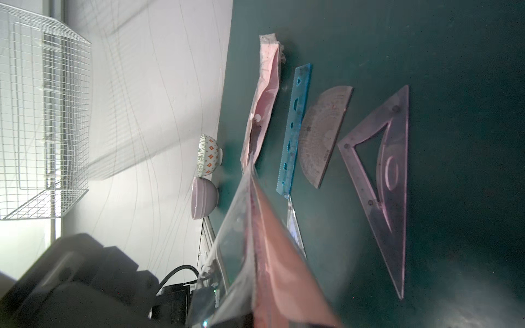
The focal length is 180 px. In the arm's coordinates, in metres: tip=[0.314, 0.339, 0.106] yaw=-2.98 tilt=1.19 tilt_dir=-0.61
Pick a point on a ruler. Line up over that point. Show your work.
Ruler: pixel (301, 75)
Spot straight below the gripper: (375, 248)
Offset right in the image ≈ -0.066 m
Offset up in the image ≈ 0.181 m
Image right, in the arm's axes = (cos(yaw), sin(yaw)) = (cos(-2.98), sin(-2.98)) = (-0.987, -0.161)
Image up, in the arm's axes = (-sin(yaw), cos(yaw)) = (0.161, -0.987)
Move = offset right × image right + offset up × image up = -0.066 × (-0.987, -0.161) + 0.181 × (0.161, -0.987) = (0.094, -0.168) m
New position = tip + move = (0.314, 0.339) + (0.094, -0.168) = (0.408, 0.171) m
Length of the move = √(0.094² + (-0.168)²) = 0.193 m
Already lined up (within 0.02 m)? 0.193 ≥ 0.02, so no
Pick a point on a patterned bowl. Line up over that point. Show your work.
Patterned bowl: pixel (210, 153)
Spot straight below the gripper: (375, 248)
Offset right in the image ≈ -0.403 m
Offset up in the image ≈ 0.165 m
Image right, in the arm's axes = (cos(yaw), sin(yaw)) = (cos(-2.98), sin(-2.98)) = (-0.987, -0.161)
Image up, in the arm's axes = (-sin(yaw), cos(yaw)) = (0.161, -0.987)
Move = offset right × image right + offset up × image up = -0.403 × (-0.987, -0.161) + 0.165 × (0.161, -0.987) = (0.424, -0.098) m
New position = tip + move = (0.314, 0.339) + (0.424, -0.098) = (0.738, 0.241) m
Length of the move = √(0.424² + (-0.098)²) = 0.435 m
Already lined up (within 0.02 m)? 0.435 ≥ 0.02, so no
